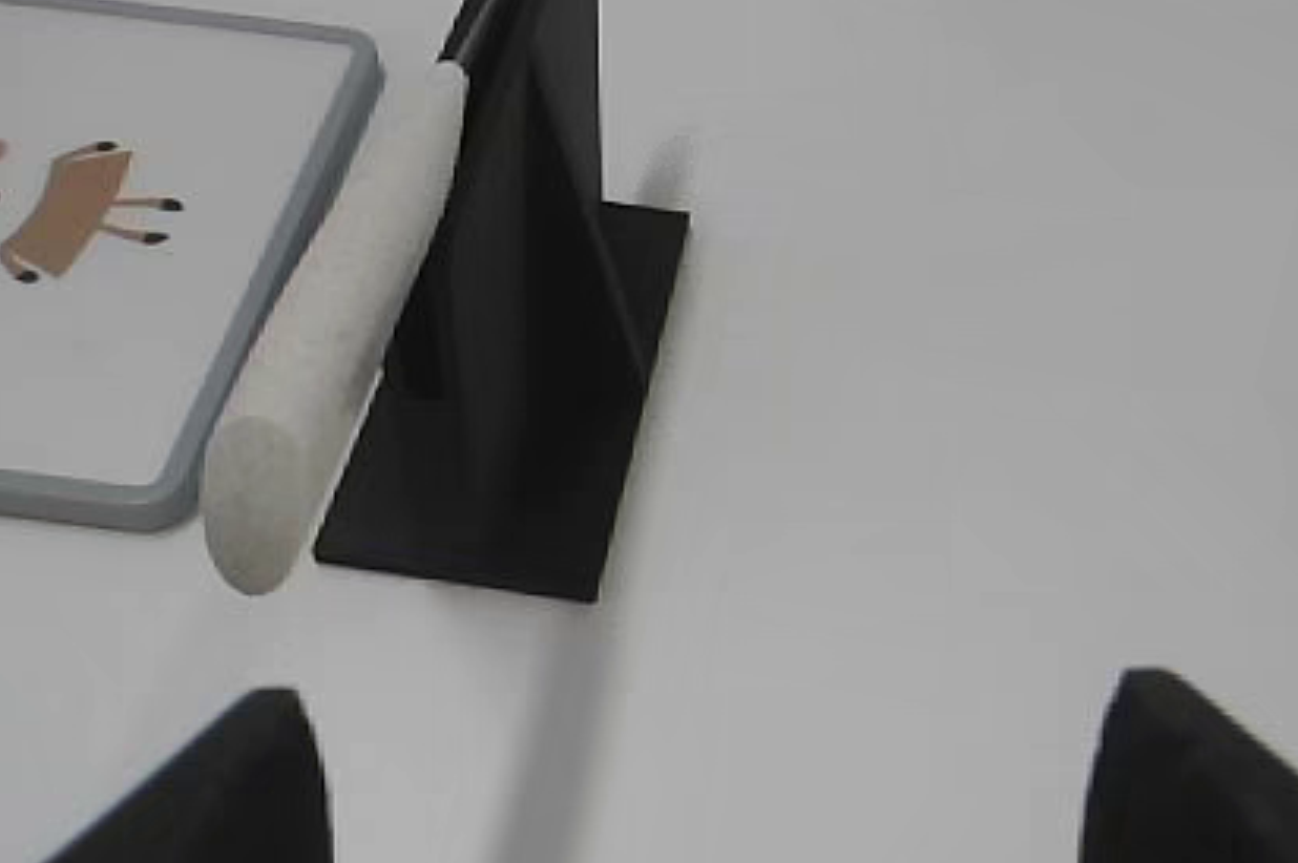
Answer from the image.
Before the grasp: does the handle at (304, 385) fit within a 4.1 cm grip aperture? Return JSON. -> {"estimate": true}
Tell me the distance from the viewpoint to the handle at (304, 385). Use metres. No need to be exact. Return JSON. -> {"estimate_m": 0.26}
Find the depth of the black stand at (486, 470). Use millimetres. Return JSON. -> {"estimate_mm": 403}
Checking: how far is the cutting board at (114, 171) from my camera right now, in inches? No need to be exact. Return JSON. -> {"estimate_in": 20}
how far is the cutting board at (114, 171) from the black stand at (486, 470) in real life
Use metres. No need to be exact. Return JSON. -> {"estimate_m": 0.20}
